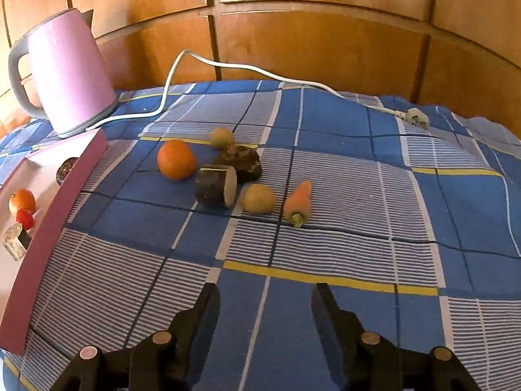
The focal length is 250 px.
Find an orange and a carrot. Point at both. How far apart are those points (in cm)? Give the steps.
Orange: pixel (176, 159), depth ≈ 22.6 cm
Carrot: pixel (298, 198), depth ≈ 20.2 cm
Offset across the image ≈ 11.8 cm
Depth offset = 22.6 − 20.2 = 2.4 cm
Distance = √(offset across the image² + depth offset²) = √(11.8² + 2.4²) = 12.0 cm
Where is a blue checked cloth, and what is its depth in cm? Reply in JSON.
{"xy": [353, 222], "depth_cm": 20.6}
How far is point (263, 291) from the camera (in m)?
0.167
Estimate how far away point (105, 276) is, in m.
0.170
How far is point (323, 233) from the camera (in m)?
0.200
